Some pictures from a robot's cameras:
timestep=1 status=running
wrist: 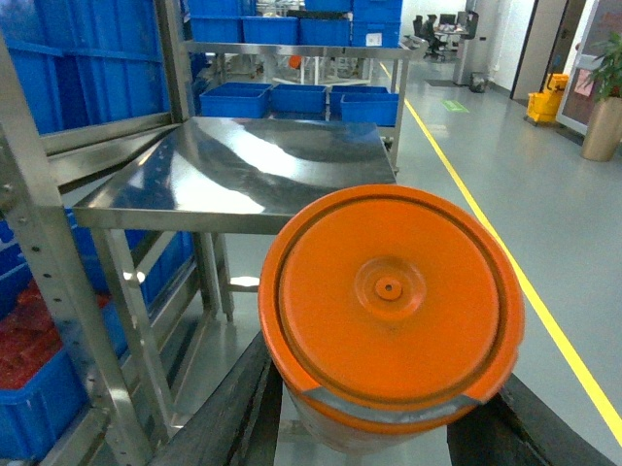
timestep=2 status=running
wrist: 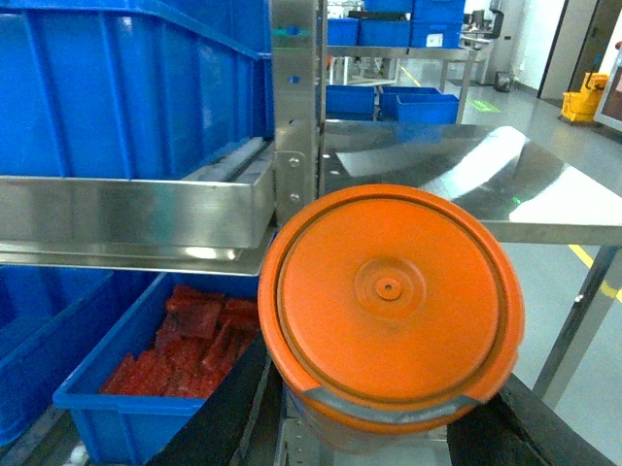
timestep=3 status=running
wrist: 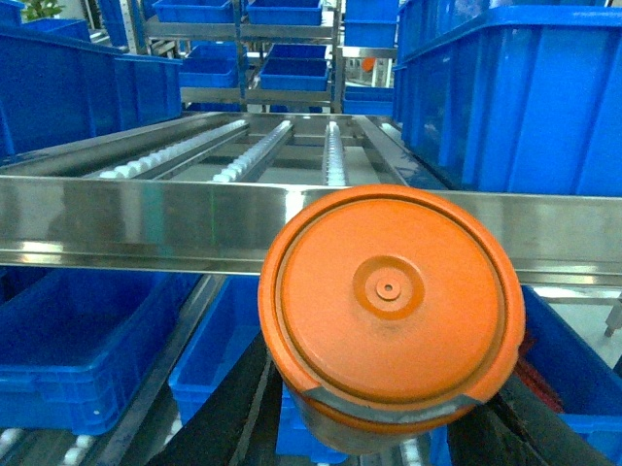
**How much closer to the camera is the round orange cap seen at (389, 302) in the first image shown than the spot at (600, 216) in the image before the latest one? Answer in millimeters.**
568

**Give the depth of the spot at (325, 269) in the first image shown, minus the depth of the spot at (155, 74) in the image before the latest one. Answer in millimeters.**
-295

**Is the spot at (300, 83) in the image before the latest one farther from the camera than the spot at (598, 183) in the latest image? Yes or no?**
Yes.

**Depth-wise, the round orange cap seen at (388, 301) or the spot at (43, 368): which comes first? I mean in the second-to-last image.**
round orange cap seen at (388, 301)

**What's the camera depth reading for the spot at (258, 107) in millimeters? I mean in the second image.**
805

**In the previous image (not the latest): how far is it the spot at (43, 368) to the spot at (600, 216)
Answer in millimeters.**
1065

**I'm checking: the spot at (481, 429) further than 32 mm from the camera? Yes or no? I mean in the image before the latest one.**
Yes.

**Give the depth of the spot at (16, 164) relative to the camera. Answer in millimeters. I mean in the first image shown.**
505

